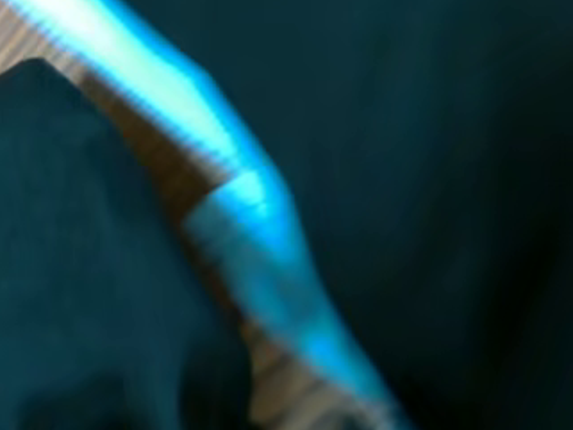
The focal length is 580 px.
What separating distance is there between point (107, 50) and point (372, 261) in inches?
3.89

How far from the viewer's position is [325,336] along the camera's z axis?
15.6 cm

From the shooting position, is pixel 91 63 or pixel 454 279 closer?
pixel 454 279

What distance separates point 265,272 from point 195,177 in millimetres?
35

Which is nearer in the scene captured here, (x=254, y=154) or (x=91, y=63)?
(x=254, y=154)

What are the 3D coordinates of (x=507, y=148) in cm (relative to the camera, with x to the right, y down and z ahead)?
(5.4, -1.6, 14.7)

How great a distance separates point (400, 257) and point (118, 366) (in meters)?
0.075

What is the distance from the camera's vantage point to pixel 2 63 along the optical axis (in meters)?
0.185

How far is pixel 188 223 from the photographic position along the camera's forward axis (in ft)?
0.546

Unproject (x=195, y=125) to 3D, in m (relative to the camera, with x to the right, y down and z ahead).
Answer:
(-0.026, -0.025, 0.164)

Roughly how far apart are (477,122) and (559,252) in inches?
1.47

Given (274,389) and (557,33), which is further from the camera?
(274,389)

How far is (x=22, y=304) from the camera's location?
148mm

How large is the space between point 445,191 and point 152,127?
8.6 centimetres

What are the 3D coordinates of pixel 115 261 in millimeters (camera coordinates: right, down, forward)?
(-44, 12, 145)

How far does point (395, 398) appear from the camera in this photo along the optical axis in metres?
0.148

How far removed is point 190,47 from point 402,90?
6.0cm

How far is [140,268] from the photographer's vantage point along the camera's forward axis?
0.471ft

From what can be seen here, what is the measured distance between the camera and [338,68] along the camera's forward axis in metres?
0.147

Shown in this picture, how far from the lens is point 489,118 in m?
0.148

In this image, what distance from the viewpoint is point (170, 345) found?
0.462ft
